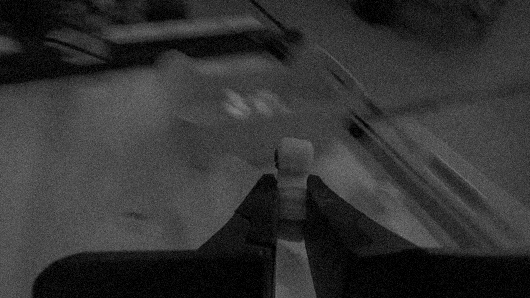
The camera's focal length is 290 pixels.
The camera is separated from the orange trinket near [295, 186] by 9 cm.
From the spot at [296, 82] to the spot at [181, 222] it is 24 cm.
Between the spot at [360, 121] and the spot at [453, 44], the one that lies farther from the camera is the spot at [453, 44].
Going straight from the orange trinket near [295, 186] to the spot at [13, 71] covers 50 cm.
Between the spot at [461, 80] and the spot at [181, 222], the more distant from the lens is the spot at [461, 80].
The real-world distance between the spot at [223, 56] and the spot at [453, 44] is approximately 333 cm.
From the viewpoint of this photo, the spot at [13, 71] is 41 cm away.
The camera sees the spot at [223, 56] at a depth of 52 cm.
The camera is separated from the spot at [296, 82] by 41 cm.
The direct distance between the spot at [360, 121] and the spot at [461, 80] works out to 256 cm.
